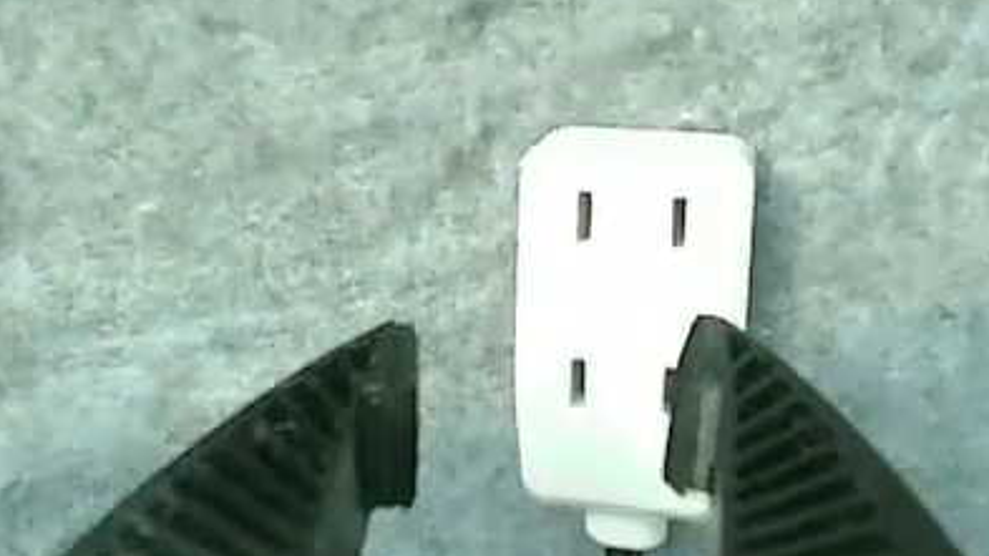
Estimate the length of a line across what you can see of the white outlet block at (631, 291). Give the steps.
Real span ~ 5.9 cm
Endpoints: (620, 546), (639, 129)
Span in the image = sqrt((639 - 620)**2 + (546 - 129)**2) = 417 px
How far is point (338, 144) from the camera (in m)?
0.167
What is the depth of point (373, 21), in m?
0.164
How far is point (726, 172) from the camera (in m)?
0.142
